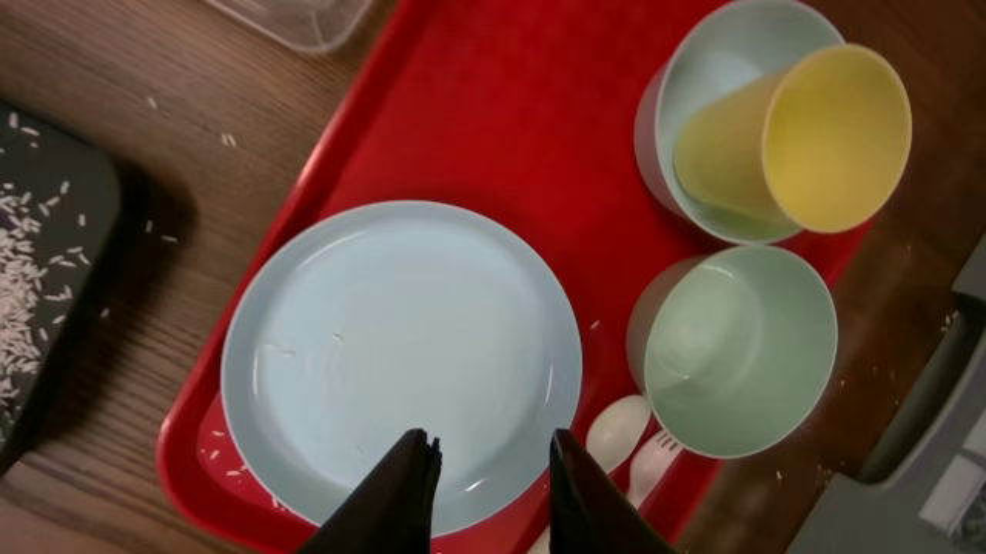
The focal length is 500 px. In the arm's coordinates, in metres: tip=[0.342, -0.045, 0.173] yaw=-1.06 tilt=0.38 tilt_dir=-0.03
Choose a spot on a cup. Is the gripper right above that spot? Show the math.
Cup: pixel (792, 151)
Going straight down, the gripper lands at: (424, 294)
Error right in the picture ≈ 0.176 m
Error up in the picture ≈ 0.077 m
Picture right, in the arm's axes = (cos(yaw), sin(yaw)) = (cos(-1.06), sin(-1.06)) = (0.489, -0.872)
Picture up, in the arm's axes = (-sin(yaw), cos(yaw)) = (0.872, 0.489)
Move = error right · picture right + error up · picture up = 0.176 · (0.489, -0.872) + 0.077 · (0.872, 0.489) = (0.153, -0.116) m
Target = tip + move = (0.342, -0.045) + (0.153, -0.116) = (0.495, -0.161) m
Distance to move = √(0.153² + (-0.116)²) = 0.192 m
Lined up (within 0.02 m)? 0.192 ≥ 0.02, so no
